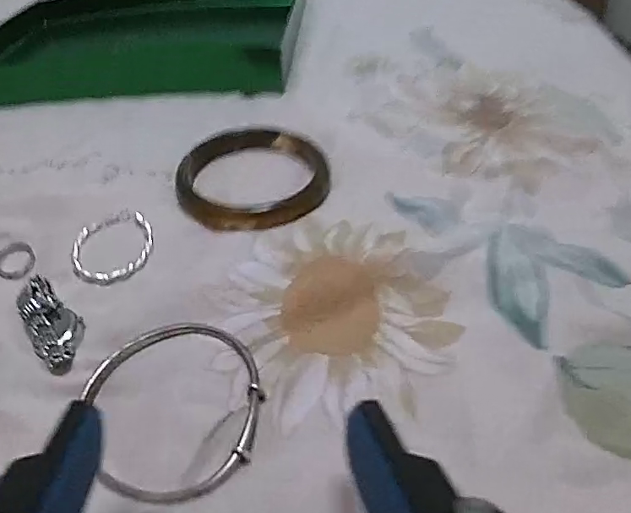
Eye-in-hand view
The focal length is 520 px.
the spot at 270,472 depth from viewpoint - 14.8 cm
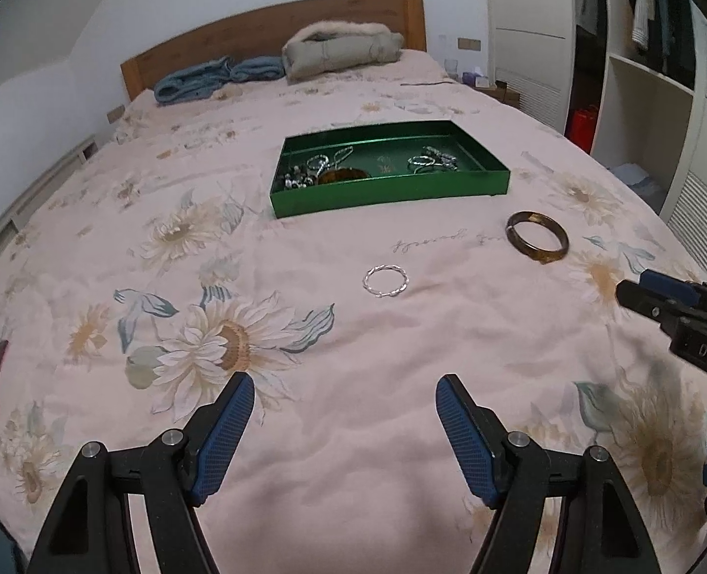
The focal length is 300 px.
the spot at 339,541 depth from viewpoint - 13.0 cm
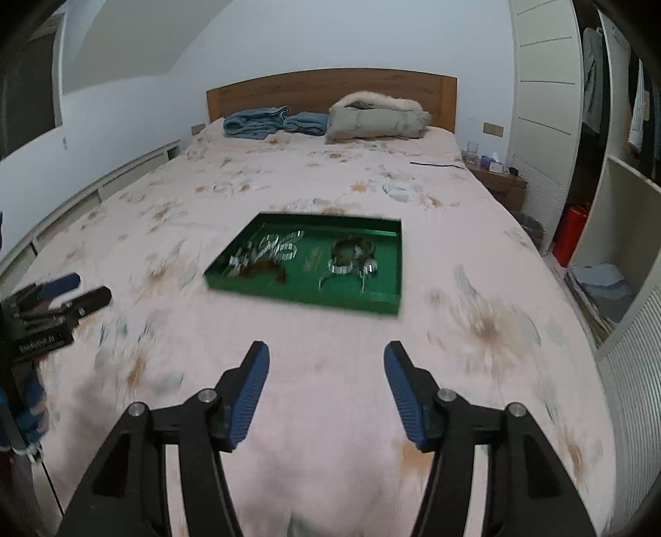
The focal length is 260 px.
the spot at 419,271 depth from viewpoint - 39.0 cm
